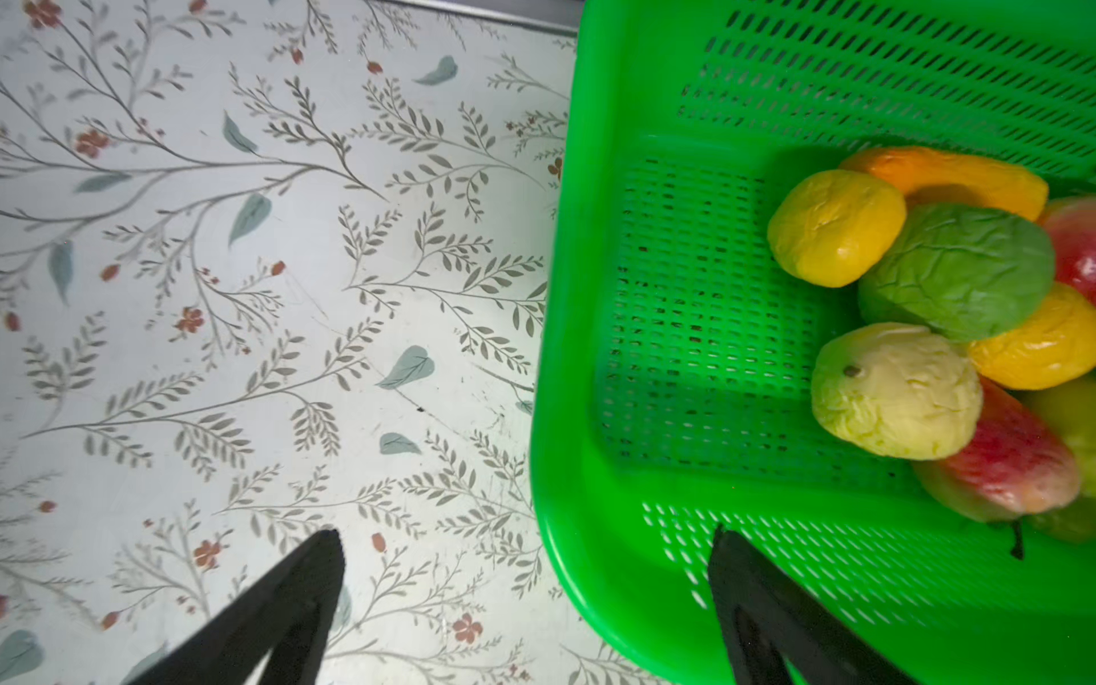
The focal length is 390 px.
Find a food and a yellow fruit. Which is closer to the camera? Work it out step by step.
Food: pixel (896, 393), depth: about 16.5 cm
Yellow fruit: pixel (835, 224), depth: about 19.0 cm
Depths: 16.5 < 19.0
Closer: food
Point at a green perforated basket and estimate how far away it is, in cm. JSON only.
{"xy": [728, 96], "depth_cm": 20.9}
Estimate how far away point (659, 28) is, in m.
0.169
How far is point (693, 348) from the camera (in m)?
0.227
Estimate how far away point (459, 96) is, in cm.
23.2
